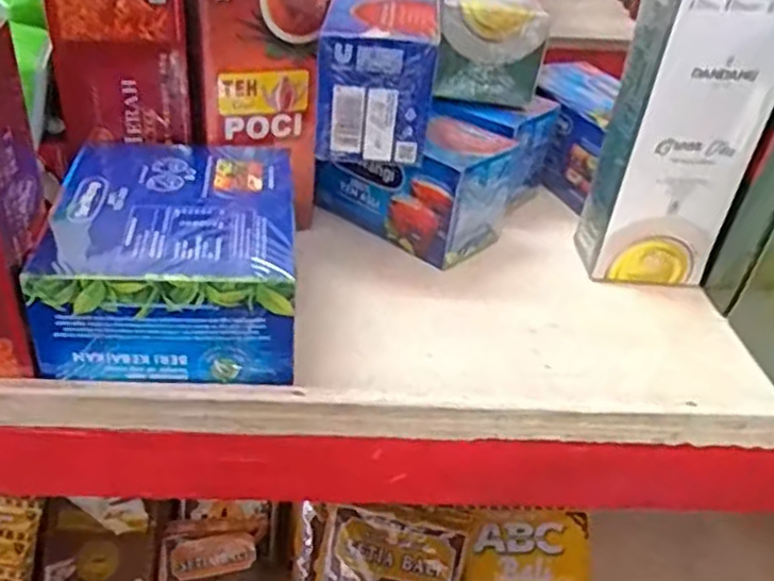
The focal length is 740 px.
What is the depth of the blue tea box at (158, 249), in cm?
34.7
